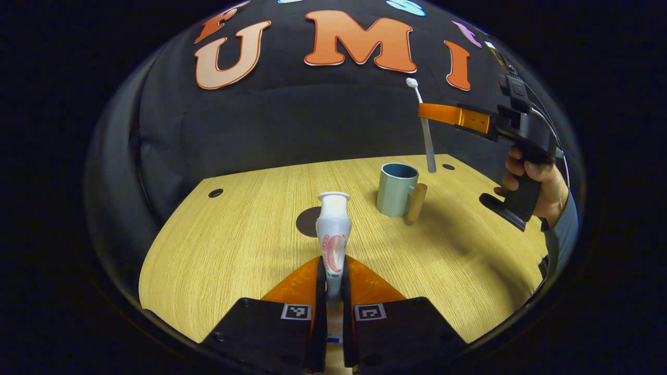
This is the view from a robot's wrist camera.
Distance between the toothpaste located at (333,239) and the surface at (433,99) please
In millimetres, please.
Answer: 714 millimetres
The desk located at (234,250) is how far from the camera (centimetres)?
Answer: 28.0 centimetres
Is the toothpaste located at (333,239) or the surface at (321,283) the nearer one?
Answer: the surface at (321,283)
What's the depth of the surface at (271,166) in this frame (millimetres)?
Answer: 601 millimetres
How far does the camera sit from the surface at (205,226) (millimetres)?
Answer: 332 millimetres
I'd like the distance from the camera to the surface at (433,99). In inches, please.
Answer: 19.0 inches
